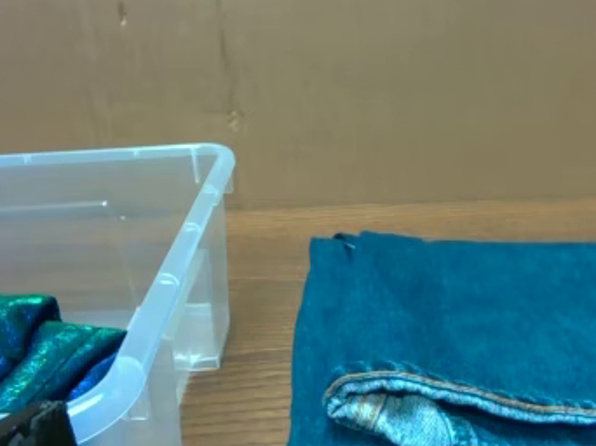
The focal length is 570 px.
(1) Which sideways direction is toward the container at pixel (88,227) for the gripper, left or right?
1: left
2: right
Solution: 1
(2) left or right: which way must the blue garment at pixel (474,344) be moved to line up with the gripper?
1: right
2: left
Solution: 2
(3) Using the container at pixel (88,227) as the anchor, which vertical direction in the image is the blue garment at pixel (474,344)? Select up or down.
1: down
2: up
Solution: 1
